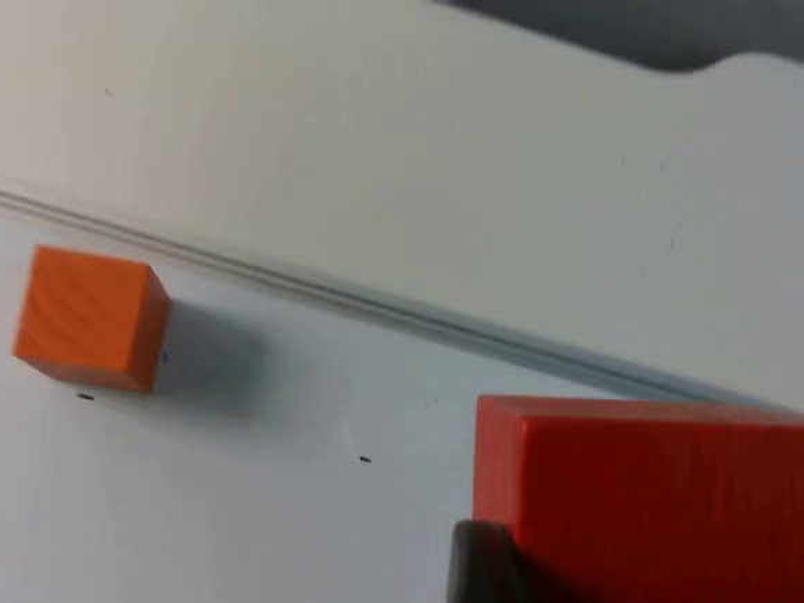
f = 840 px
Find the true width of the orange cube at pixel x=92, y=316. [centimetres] 6.6 centimetres.
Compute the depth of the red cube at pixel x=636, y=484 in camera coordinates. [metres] 0.105 metres.
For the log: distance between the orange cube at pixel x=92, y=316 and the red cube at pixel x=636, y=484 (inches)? 11.6 inches.
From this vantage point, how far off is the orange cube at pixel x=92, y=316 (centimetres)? 35.9 centimetres.
